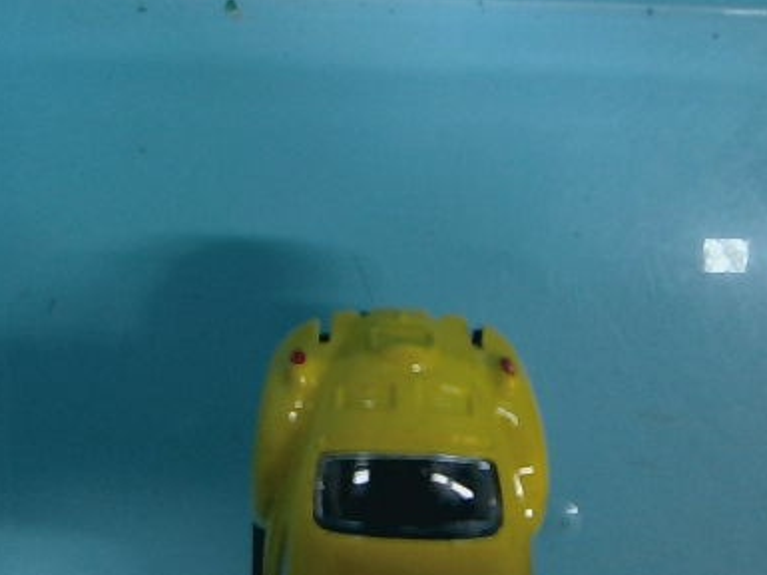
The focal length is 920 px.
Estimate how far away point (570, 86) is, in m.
0.191
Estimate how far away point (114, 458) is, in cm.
19.8
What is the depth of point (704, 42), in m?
0.190
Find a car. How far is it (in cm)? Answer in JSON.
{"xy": [401, 476], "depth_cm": 12.0}
